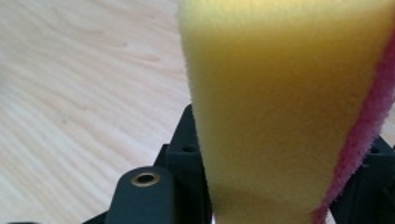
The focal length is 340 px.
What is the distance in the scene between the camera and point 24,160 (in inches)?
11.25

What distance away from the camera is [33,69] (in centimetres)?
37.1

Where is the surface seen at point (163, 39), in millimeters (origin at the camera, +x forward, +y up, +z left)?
(399, 85, 38)

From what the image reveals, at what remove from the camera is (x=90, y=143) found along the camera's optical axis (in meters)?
0.294

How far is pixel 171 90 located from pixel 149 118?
42 millimetres

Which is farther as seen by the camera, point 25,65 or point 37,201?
point 25,65

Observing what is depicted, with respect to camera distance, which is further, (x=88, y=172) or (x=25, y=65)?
(x=25, y=65)

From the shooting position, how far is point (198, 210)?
8.0cm

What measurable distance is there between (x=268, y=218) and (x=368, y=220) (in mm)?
25

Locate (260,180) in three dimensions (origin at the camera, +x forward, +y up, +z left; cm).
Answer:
(6.6, -1.4, -1.3)

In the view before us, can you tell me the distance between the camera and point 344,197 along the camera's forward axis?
0.260 feet

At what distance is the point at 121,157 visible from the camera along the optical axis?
0.281 metres

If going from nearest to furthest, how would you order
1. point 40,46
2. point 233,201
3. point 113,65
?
1. point 233,201
2. point 113,65
3. point 40,46

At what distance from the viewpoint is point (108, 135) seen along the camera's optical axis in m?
0.298

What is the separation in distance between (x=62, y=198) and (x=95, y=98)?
107 mm

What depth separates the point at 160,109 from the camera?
0.317 m

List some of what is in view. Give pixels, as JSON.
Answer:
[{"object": "sponge", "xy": [299, 85]}]

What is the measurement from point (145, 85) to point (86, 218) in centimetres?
14.4
